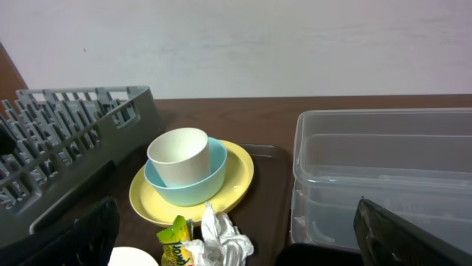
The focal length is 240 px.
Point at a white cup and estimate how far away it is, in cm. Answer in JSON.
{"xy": [179, 150], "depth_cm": 32.3}
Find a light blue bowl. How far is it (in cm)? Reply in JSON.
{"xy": [189, 195], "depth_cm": 30.5}
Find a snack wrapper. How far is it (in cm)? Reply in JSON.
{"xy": [175, 235], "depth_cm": 26.3}
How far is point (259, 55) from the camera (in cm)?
56.4
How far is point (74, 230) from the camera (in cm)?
7.1
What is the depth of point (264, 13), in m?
0.514
